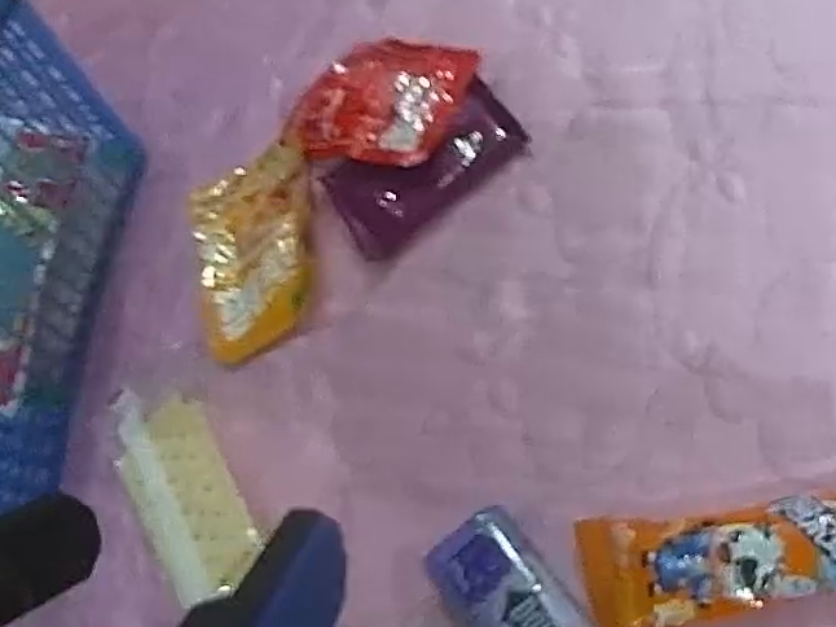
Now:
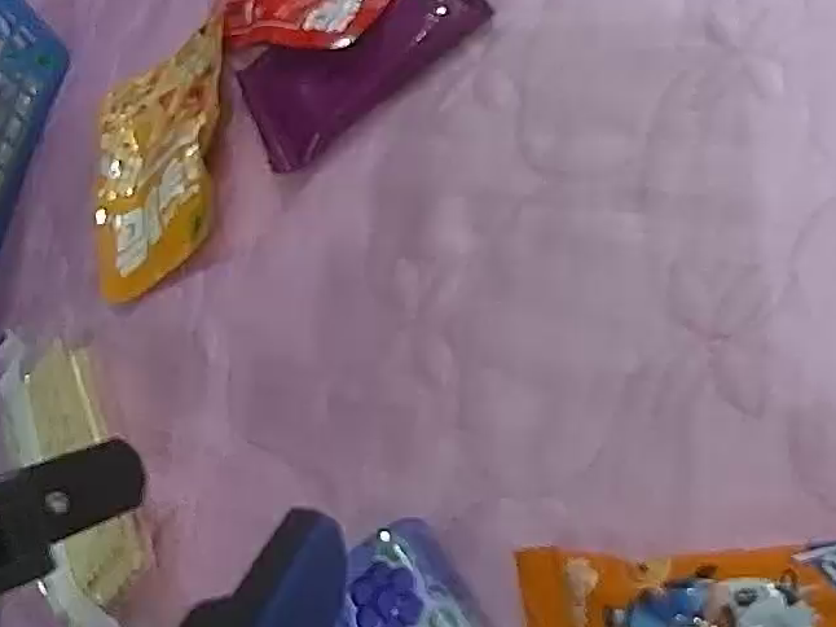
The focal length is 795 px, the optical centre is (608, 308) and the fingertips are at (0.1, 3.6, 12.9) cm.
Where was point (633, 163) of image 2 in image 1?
[641, 252]
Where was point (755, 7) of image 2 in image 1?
[724, 133]
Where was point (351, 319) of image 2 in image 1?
[436, 369]
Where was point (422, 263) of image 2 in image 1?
[489, 327]
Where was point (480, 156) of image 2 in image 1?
[527, 248]
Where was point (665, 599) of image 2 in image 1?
[682, 543]
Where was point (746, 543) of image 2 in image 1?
[736, 503]
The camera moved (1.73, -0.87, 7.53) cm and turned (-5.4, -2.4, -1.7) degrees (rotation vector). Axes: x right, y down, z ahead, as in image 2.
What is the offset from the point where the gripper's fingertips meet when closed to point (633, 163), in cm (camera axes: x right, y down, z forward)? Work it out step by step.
Same point in image 1: (641, 252)
Lens distortion: small
Without the rotation = (641, 252) rotated by (5.4, 2.4, 1.7) degrees = (678, 177)
Shift in x = 678 - 633 = 45 px
Pixels from centre = 678 - 608 = 70 px
Depth = (focal length * move right - pixels from centre * move ahead) / shift = (795 * 1.73 - 70 * 7.53) / 45 = (1375.35 - 527.1) / 45 = 848.25 / 45 = 18.9 cm
Right of the camera = (x - centre x) * depth / focal length = (633 - 608) * 18.9 / 795 = 0.6 cm
Down from the camera = (y - centre y) * depth / focal length = (163 - 308) * 18.9 / 795 = -3.4 cm
Offset = (right, down, depth) - fingertips = (0.6, -3.4, 18.9) - (0.1, 3.6, 12.9) = (0.5, -7.0, 6.0) cm
Between the fingers? no
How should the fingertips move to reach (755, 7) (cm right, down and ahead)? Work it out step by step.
Same point in image 1: (724, 133)
Lens distortion: too large to triangulate
Depth ~ 19.4 cm
Right of the camera ~ 3.8 cm
Down from the camera ~ -7.9 cm
Offset = (right, down, depth) - fingertips = (3.8, -7.9, 19.4) - (0.1, 3.6, 12.9) = (3.7, -11.5, 6.5) cm
Between the fingers? no
